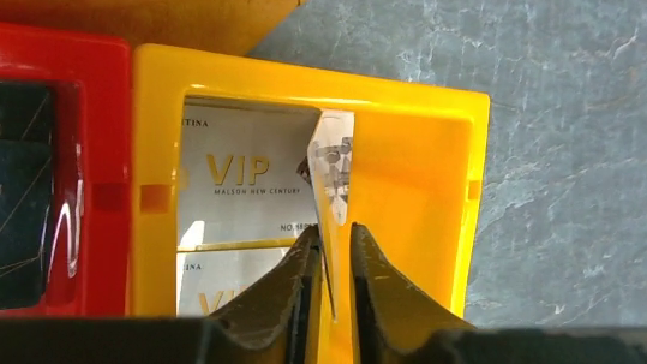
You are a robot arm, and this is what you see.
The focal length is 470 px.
For alignment with the black VIP card seen at (1, 120), what lateral step should the arm take, in inches? Positive means right.
-3.9

